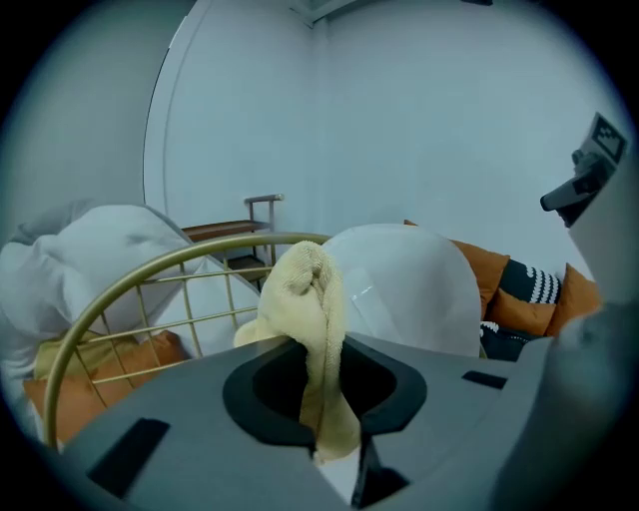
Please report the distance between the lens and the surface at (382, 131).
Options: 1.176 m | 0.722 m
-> 0.722 m
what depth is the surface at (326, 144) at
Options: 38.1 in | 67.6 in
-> 38.1 in
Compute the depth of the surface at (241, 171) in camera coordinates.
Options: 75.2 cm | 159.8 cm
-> 75.2 cm
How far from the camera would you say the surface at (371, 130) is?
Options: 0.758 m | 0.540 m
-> 0.758 m
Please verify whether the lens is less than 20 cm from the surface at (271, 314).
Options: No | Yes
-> Yes
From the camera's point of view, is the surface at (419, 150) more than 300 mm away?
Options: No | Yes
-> Yes
